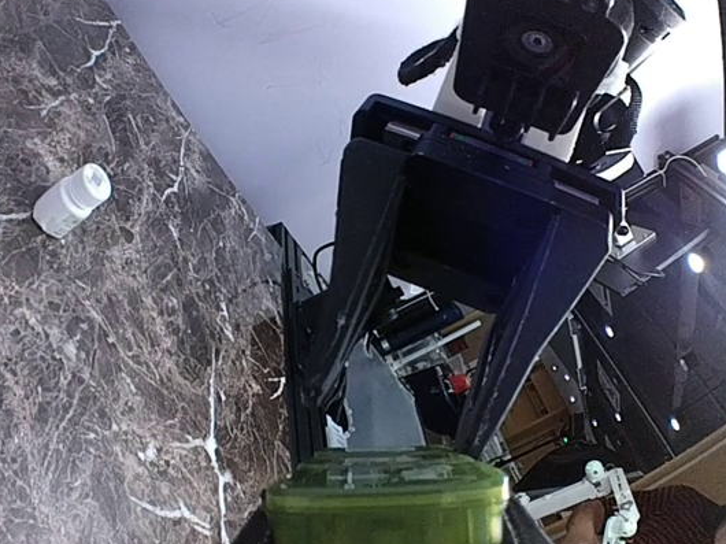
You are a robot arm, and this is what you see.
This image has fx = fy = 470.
Q: Say the depth of the point at (317, 206). [centimetres] A rough figure will do. Tell me briefly.
A: It's 78cm away.
Q: How far does the camera sit from the point at (174, 293), in centimetres? A rough figure will do. Tell me briefly.
A: The depth is 38cm.
Q: Give me the range from the camera to the point at (318, 173). [centimetres] A rough figure will do. Tell me briefly.
A: Depth: 74cm.
Q: what is distance of the point at (477, 492) to the camera
[centimetres] A rough figure will do. Tell me briefly.
A: Close to 7cm.
Q: Estimate how far from the lens the point at (236, 219) is. [centimetres] A rough figure will do. Tell me briefly.
A: Roughly 59cm from the viewpoint.
Q: Could you estimate how far the point at (265, 540) is from the camera, in centimetres? A rough figure will do. Tell me briefly.
A: It's 7cm away.
